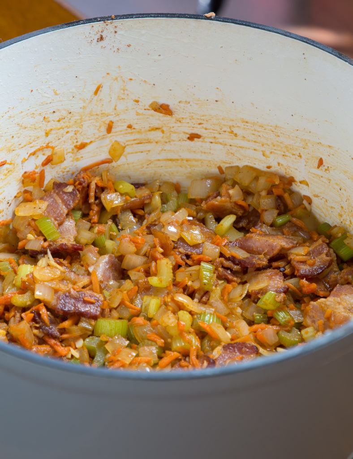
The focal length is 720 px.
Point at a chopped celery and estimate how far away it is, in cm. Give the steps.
Location: (110, 327)
Edges: (94, 326), (126, 327)
Span in pixels = √((126 - 94)² + (327 - 326)²) = 32 px
True span ≈ 1.7 cm
Depth = focal length · true span / span in pixels = 720 · 1.7 / 32 = 38.2 cm
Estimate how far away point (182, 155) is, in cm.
46.0
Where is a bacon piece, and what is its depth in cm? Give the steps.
Location: (263, 244)
Edges: (229, 243), (296, 244)
Span in pixels = √((296 - 229)² + (244 - 243)²) = 67 px
True span ≈ 3.9 cm
Depth = focal length · true span / span in pixels = 720 · 3.9 / 67 = 41.9 cm
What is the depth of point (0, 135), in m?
0.41
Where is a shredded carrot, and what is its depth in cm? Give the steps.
Location: (97, 164)
Edges: (81, 169), (112, 160)
Span in pixels = √((112 - 81)² + (169 - 160)²) = 32 px
True span ≈ 2.0 cm
Depth = focal length · true span / span in pixels = 720 · 2.0 / 32 = 45.0 cm
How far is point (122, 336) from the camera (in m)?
0.38
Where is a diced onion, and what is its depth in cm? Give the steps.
Location: (203, 187)
Edges: (187, 193), (221, 180)
Span in pixels = √((221 - 187)² + (193 - 180)²) = 36 px
True span ≈ 2.3 cm
Depth = focal length · true span / span in pixels = 720 · 2.3 / 36 = 46.0 cm
